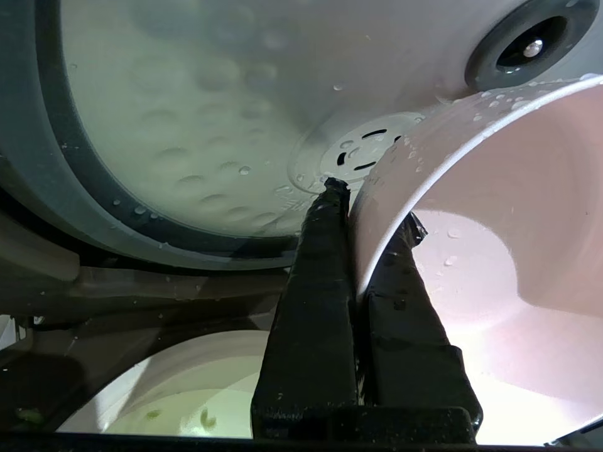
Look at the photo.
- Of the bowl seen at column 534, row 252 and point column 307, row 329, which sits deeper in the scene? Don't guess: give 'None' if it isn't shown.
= bowl seen at column 534, row 252
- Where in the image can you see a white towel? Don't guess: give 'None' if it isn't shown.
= None
